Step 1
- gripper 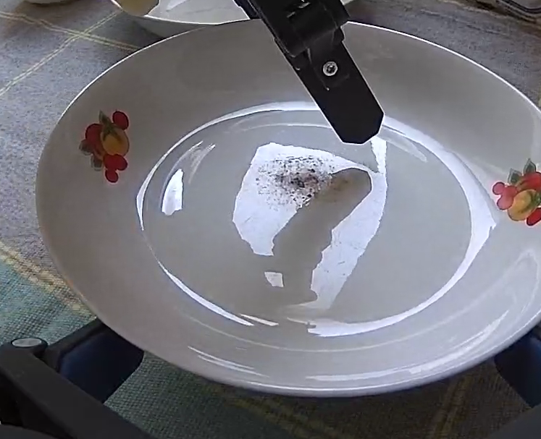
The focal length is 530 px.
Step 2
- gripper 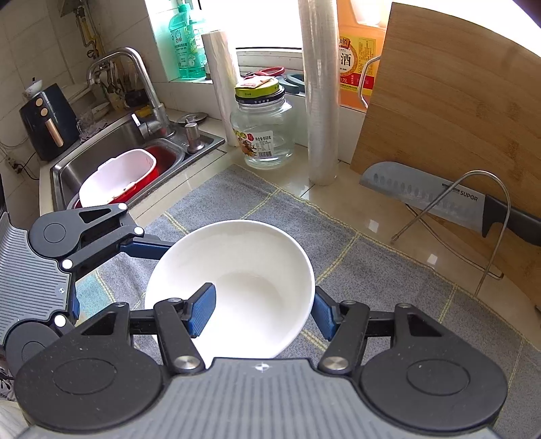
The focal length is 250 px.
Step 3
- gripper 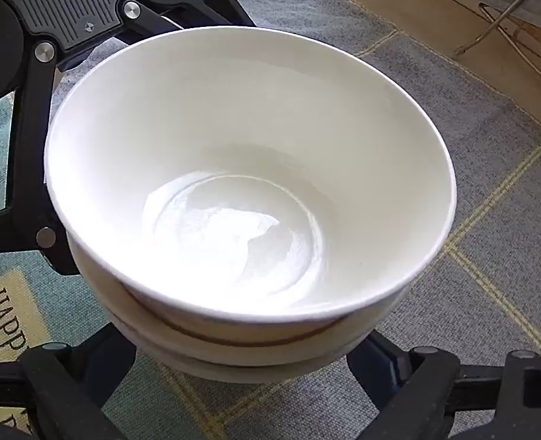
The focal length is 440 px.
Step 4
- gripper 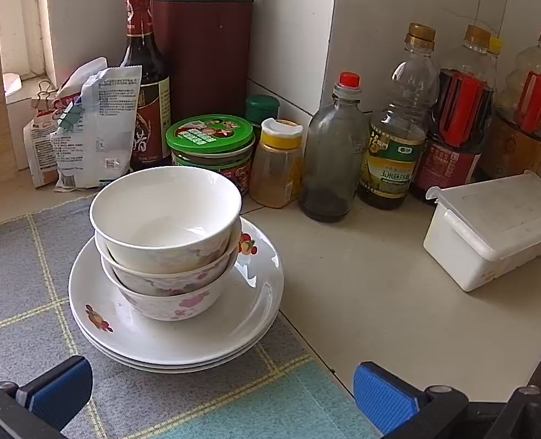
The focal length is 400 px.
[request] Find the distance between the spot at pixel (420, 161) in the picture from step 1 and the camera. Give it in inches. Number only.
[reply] 7.2
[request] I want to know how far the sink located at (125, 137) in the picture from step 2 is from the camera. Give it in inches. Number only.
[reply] 32.5
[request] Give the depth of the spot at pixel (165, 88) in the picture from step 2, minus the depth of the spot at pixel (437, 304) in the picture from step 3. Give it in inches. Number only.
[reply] 19.6
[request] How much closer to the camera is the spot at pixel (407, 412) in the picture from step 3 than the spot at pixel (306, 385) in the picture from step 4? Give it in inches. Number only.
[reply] 9.4
